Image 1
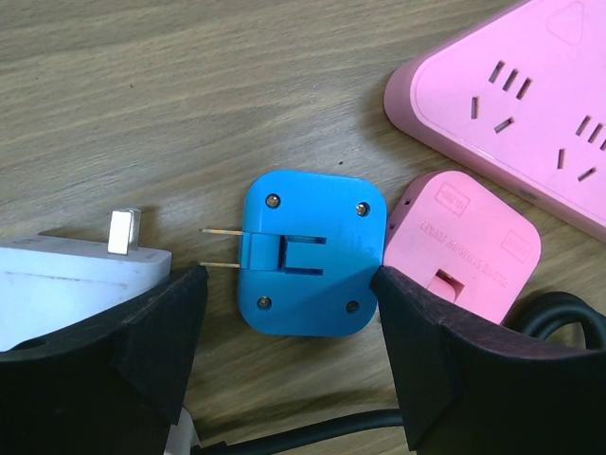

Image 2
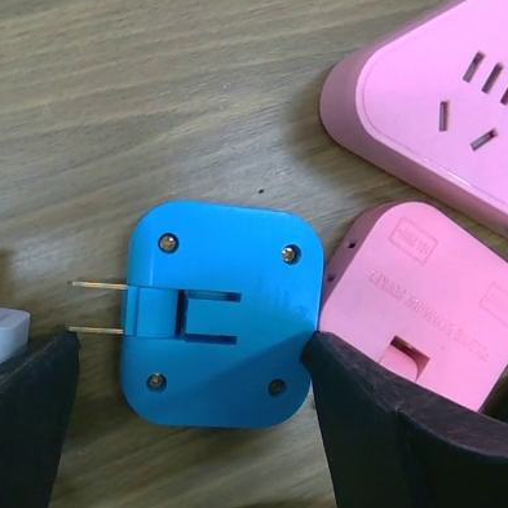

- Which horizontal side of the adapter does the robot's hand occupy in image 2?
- Left
